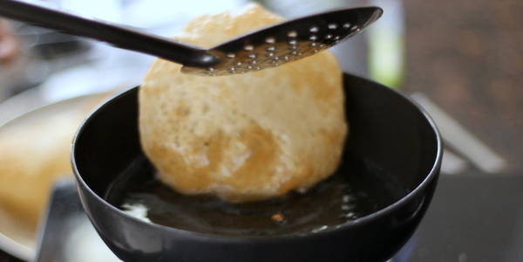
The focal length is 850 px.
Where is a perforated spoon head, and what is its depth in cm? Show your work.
Location: (286, 42)
Edge pixels: (183, 72), (382, 12)
Size in the image = √((382 - 183)² + (72 - 12)²) = 208 px
Real size ≈ 11.2 cm
Depth = focal length × real size / size in the image = 850 × 11.2 / 208 = 45.8 cm
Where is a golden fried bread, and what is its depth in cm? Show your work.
Location: (243, 120)
Edge pixels: (140, 118), (344, 121)
Size in the image = √((344 - 140)² + (121 - 118)²) = 204 px
Real size ≈ 12.3 cm
Depth = focal length × real size / size in the image = 850 × 12.3 / 204 = 51.2 cm
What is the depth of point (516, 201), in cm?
56.3
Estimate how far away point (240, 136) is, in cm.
50.5
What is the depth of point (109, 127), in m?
0.53
